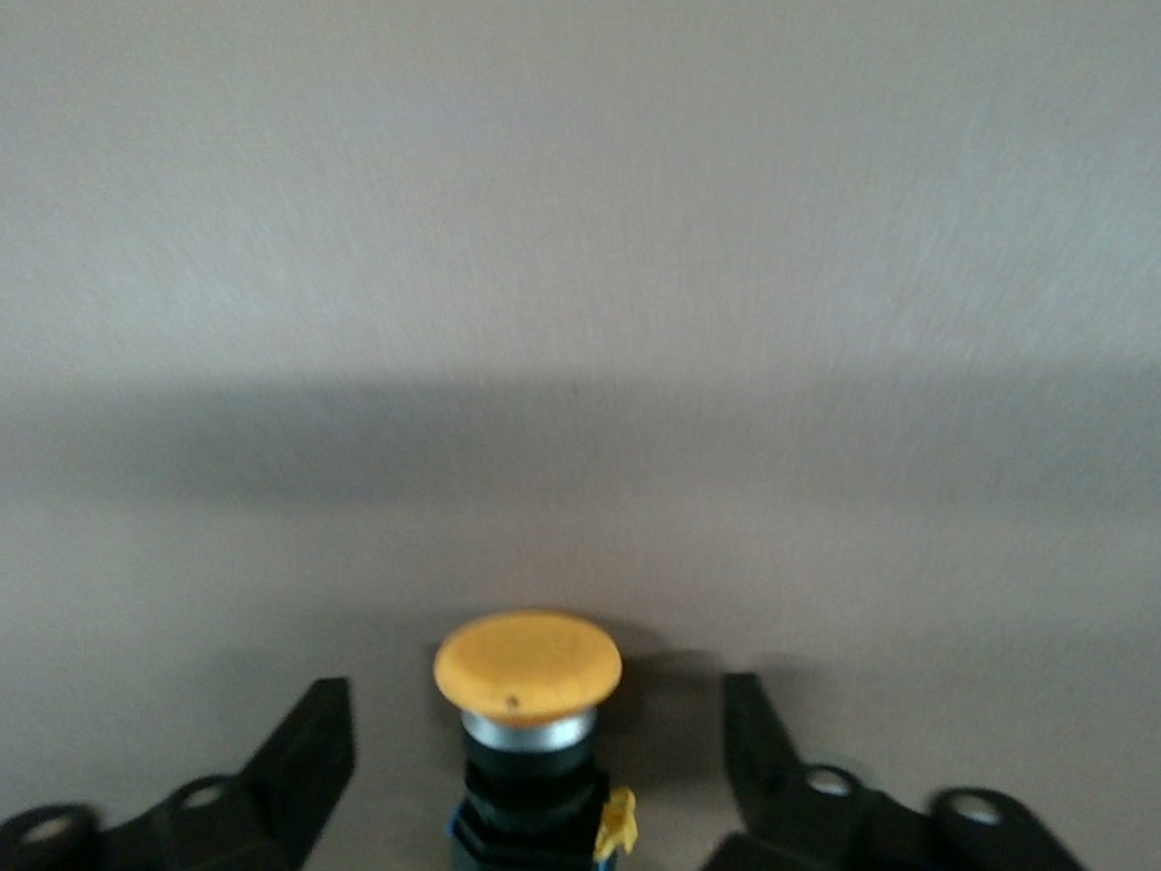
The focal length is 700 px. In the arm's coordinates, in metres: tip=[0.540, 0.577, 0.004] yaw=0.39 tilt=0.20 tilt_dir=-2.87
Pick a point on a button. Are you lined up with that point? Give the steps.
Button: at (526, 674)
Where the gripper would land: (538, 693)
Offset right in the picture ≈ 0.003 m
Offset up in the picture ≈ 0.013 m
Picture right, in the arm's axes = (cos(yaw), sin(yaw)) = (cos(0.39), sin(0.39)) = (0.925, 0.380)
Picture up, in the arm's axes = (-sin(yaw), cos(yaw)) = (-0.380, 0.925)
Move = offset right × picture right + offset up × picture up = 0.003 × (0.925, 0.380) + 0.013 × (-0.380, 0.925) = (-0.002, 0.013) m
Goal = tip + move = (0.540, 0.577) + (-0.002, 0.013) = (0.538, 0.590) m
Length of the move = √((-0.002)² + 0.013²) = 0.013 m
Lined up (within 0.02 m)? 0.013 < 0.02, so yes
